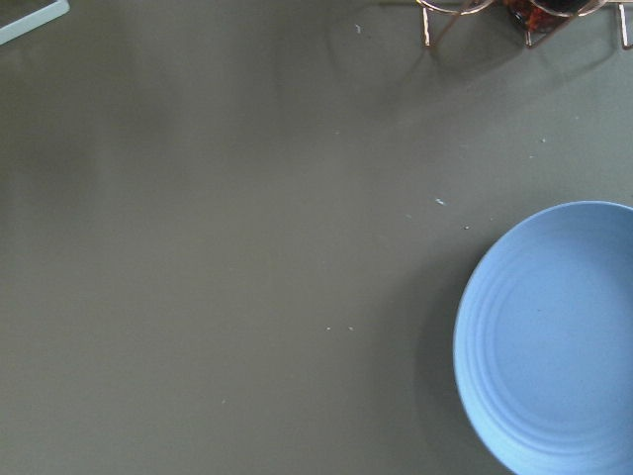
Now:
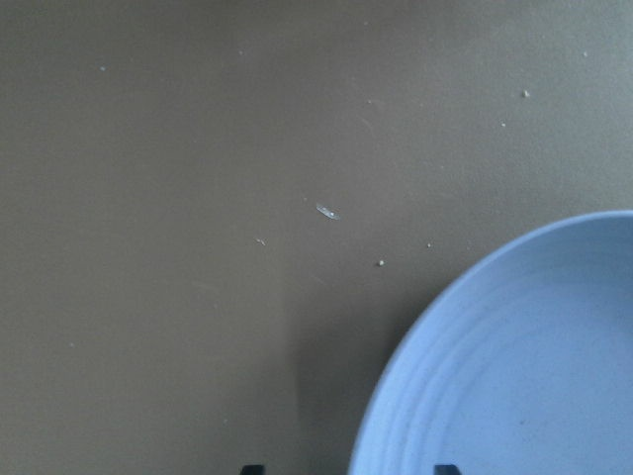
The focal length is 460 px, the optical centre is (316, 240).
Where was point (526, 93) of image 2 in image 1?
[543, 140]
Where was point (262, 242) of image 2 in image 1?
[409, 216]
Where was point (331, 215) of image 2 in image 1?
[442, 203]
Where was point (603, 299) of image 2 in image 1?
[583, 248]
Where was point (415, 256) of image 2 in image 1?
[484, 224]
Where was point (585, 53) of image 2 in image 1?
[576, 118]
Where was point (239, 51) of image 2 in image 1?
[398, 123]
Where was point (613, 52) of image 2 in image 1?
[593, 116]
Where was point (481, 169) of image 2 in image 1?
[518, 180]
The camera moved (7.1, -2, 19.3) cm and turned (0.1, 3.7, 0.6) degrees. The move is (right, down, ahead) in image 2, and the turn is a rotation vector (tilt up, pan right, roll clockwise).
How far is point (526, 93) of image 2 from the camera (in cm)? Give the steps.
Same point in image 1: (543, 140)
Lens distortion: small
Corrected for the turn = (543, 140) rotated by (-0.1, -3.7, -0.6) degrees = (506, 142)
Shift in y = 142 - 93 = 49 px
Pixels from centre = 142 - 240 = -98 px
Depth = (focal length · move down - pixels from centre · move ahead) / shift = (460 · (-2) - (-98) · 19.3) / 49 = (-920 - (-1891.4)) / 49 = 971.4 / 49 = 19.8 cm
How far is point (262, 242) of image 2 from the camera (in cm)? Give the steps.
Same point in image 1: (409, 216)
Lens distortion: small
Corrected for the turn = (409, 216) rotated by (-0.1, -3.7, -0.6) degrees = (378, 216)
Shift in x = 378 - 262 = 116 px
Pixels from centre = 378 - 316 = 62 px
Depth = (focal length · move right - pixels from centre · move ahead) / shift = (460 · 7.1 - 62 · 19.3) / 116 = (3266 - 1196.6) / 116 = 2069.4 / 116 = 17.8 cm
